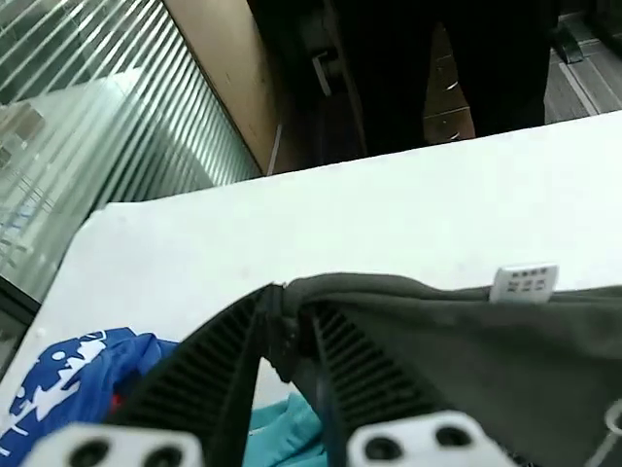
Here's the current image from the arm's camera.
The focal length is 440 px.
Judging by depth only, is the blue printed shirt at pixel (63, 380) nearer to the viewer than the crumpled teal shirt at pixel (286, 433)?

No

